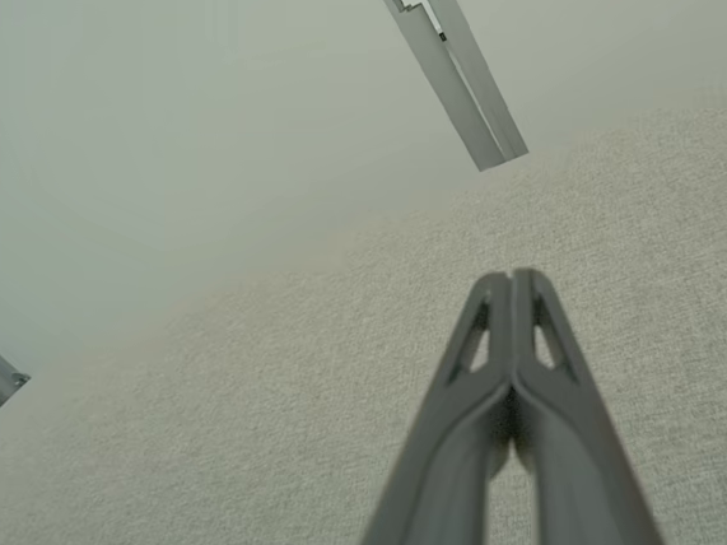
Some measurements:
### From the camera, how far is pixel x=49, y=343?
It's roughly 126.6 centimeters from the lens.

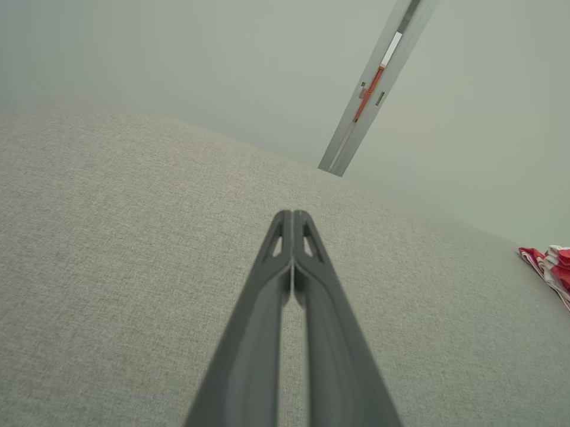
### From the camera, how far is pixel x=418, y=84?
It's roughly 70.2 centimeters from the lens.

